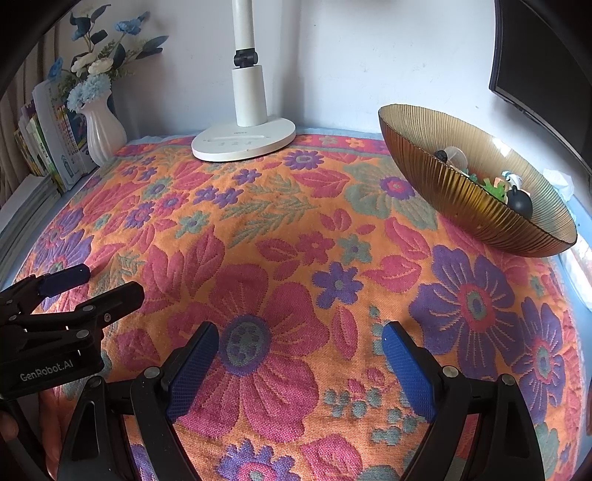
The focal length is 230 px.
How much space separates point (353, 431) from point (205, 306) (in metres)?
0.11

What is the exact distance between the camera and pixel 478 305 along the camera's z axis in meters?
0.13

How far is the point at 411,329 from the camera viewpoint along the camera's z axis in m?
0.12

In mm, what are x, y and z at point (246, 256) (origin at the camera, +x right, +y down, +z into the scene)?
(-37, -4, 161)

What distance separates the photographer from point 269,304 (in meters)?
0.14

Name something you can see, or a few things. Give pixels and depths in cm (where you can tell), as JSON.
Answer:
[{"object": "floral cloth", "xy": [281, 259], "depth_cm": 15.9}, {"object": "ribbed amber glass bowl", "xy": [481, 207]}]

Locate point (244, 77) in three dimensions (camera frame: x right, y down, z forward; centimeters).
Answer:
(-7.6, -26.1, 23.8)

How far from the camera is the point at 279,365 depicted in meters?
0.11

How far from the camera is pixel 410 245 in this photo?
166mm

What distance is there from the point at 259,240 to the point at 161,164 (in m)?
0.23

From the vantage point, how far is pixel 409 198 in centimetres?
20.7

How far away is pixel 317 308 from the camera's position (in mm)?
135

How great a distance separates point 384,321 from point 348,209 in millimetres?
105

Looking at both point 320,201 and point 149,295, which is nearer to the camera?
point 149,295

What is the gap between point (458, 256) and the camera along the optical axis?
0.517 ft

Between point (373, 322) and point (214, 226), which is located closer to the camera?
point (373, 322)

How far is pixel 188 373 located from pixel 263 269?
90mm

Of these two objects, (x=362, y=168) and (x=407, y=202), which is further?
(x=362, y=168)
